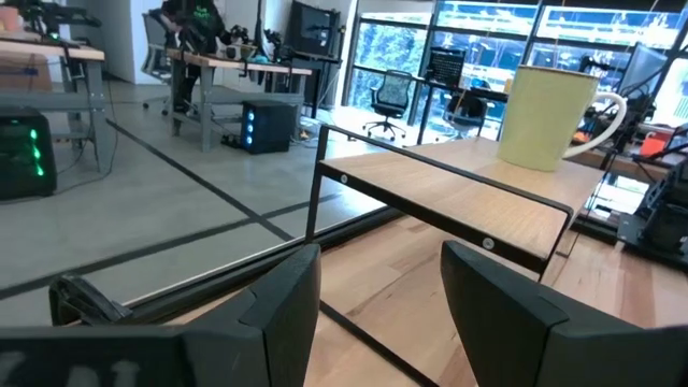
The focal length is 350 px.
Distance from the jaw tips to the green mug along the approach axis (inches)?

About 13.5 in, forward only.

What two moves in the plane normal to the approach direction would put the TCP in line with the green mug (inches)?

You'd go 9.4 in right and 1.1 in up.

